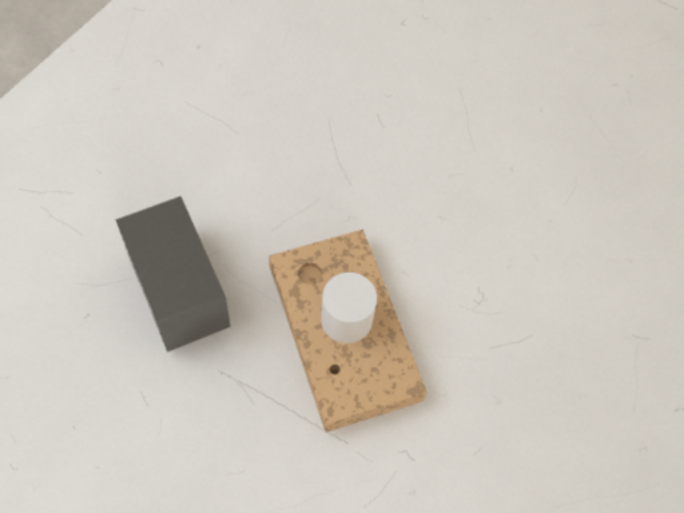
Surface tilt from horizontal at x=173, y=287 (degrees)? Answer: 0
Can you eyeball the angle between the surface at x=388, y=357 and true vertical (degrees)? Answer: 90
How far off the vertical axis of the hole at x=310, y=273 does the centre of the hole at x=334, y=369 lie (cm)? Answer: 4.9
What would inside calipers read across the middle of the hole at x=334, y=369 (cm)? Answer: 0.5
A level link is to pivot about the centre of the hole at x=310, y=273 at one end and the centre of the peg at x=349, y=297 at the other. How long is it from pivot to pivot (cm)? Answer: 2.9
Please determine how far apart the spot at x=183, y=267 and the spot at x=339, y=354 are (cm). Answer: 8.1
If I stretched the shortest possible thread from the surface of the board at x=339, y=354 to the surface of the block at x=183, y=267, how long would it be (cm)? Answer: 2.7
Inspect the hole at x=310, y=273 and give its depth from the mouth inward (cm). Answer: 0.4
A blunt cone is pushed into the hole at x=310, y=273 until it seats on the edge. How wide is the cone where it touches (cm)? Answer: 1.2
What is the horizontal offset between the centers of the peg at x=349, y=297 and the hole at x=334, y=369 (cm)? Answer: 2.5
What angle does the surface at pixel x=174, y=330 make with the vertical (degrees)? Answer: 0
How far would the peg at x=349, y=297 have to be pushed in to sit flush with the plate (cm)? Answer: 2.6
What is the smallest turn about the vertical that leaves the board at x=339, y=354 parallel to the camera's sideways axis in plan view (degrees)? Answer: 71
